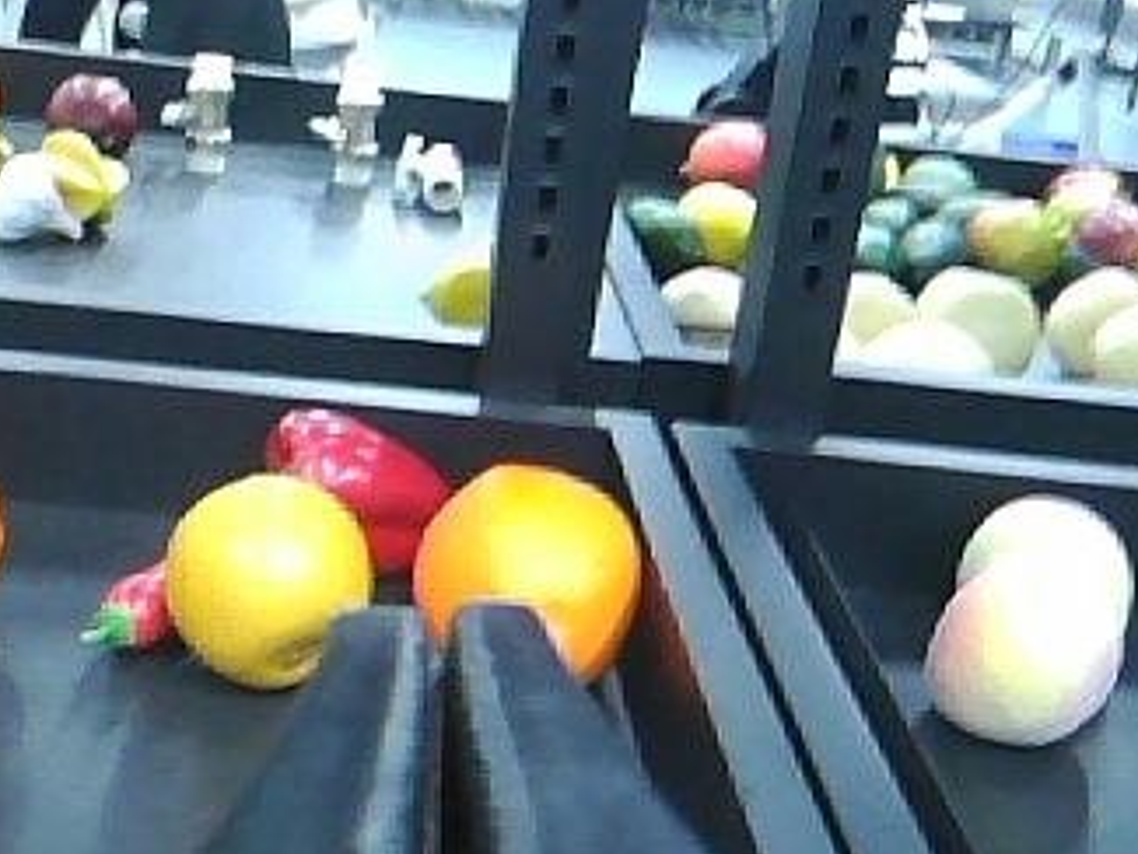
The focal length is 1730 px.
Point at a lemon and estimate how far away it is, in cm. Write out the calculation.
Pixel: (267, 558)
Endpoints: (201, 656), (325, 491)
Size in the image = √((325 - 201)² + (656 - 491)²) = 206 px
True size ≈ 8.1 cm
Distance from the camera = focal length · true size / size in the image = 1730 · 8.1 / 206 = 68.0 cm
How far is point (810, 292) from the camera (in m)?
0.85
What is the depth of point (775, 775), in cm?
56.8
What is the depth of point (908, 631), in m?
0.82
